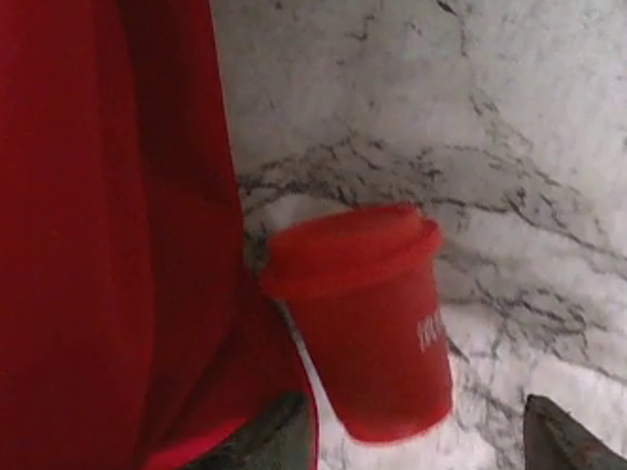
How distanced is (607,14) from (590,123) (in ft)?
0.08

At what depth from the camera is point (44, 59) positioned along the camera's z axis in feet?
0.32

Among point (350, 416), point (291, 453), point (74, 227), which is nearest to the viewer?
point (74, 227)

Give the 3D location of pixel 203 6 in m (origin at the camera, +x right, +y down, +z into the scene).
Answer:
(-0.020, -0.041, 0.145)

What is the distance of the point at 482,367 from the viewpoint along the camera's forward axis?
0.542 feet

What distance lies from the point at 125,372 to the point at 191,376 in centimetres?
3.0

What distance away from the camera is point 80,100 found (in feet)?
0.33

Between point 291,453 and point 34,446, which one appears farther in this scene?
point 291,453

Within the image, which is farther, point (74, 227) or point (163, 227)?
point (163, 227)

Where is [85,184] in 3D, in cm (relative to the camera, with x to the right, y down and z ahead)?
(-2.9, -0.6, 10.2)

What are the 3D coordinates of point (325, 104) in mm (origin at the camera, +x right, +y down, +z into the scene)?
(3, -28, 165)

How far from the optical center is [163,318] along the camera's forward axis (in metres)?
0.14

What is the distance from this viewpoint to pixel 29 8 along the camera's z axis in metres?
0.10

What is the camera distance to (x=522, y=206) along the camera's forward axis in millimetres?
165

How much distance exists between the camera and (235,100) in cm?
16.6

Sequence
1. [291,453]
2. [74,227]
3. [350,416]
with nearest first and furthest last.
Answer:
[74,227], [291,453], [350,416]

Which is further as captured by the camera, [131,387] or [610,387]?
[610,387]

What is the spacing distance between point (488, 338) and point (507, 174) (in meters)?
0.04

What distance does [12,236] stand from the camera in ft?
0.32

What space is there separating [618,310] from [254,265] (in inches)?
3.33

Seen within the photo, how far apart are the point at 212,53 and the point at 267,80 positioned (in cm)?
2.0

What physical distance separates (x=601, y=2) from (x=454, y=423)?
0.10 m

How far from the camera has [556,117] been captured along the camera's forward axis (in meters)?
0.17
